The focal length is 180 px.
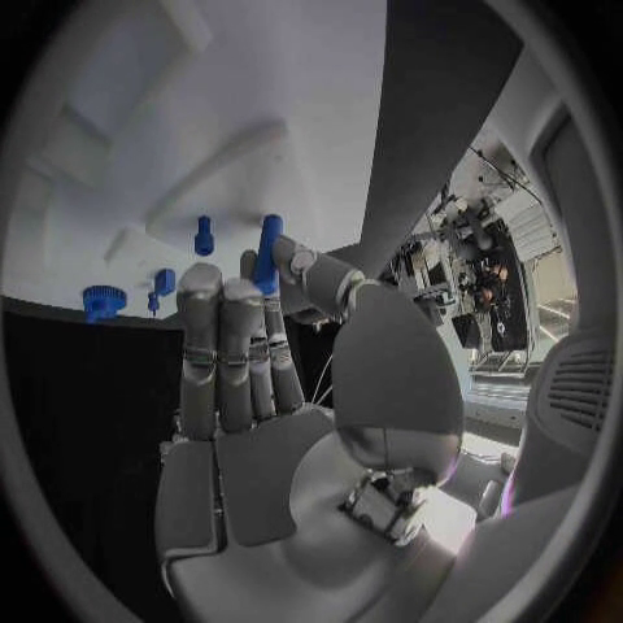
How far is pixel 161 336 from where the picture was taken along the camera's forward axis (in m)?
0.40

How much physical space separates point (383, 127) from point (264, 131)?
72 millimetres

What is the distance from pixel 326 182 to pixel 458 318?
12.566 feet

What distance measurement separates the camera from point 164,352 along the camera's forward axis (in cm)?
40.1

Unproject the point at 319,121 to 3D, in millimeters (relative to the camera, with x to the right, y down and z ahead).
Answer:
(7, -77, 69)

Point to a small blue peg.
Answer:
[269, 253]

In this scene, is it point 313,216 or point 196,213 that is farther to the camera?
point 313,216

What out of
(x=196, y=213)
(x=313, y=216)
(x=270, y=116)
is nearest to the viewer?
(x=270, y=116)

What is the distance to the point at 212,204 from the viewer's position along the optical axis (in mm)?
94

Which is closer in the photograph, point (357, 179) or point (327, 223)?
point (357, 179)

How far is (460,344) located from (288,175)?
12.863ft

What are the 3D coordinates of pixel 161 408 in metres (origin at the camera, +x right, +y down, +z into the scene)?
(-0.421, 0.227, 0.373)

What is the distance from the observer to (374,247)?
24.9cm

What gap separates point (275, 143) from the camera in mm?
73

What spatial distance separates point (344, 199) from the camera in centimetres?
13.2

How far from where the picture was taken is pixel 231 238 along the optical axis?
0.447 feet

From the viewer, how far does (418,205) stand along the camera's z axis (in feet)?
0.52

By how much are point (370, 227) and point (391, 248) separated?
0.10 metres
